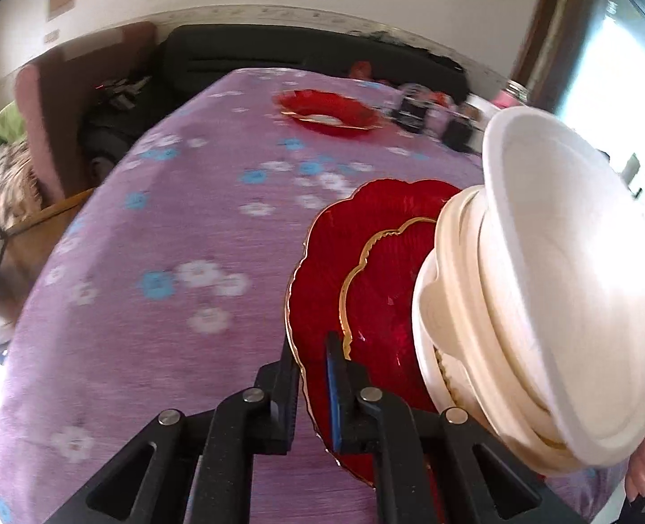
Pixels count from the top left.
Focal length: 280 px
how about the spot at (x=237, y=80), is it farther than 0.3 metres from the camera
yes
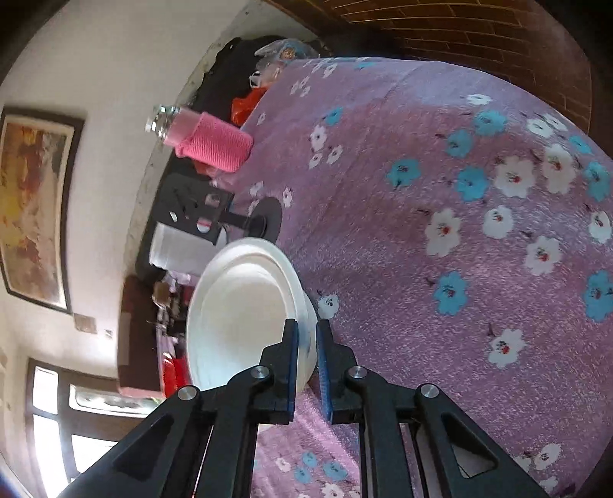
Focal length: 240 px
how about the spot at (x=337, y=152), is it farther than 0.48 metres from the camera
no
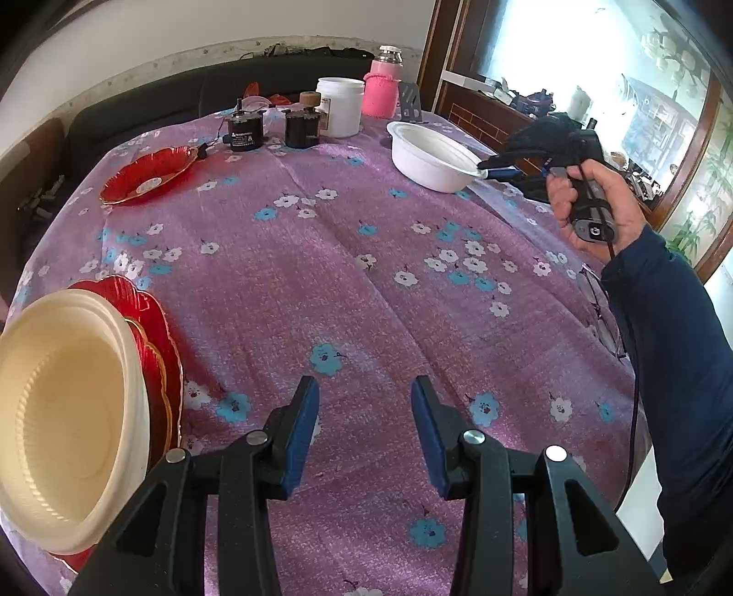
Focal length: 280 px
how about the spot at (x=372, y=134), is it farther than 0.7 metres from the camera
no
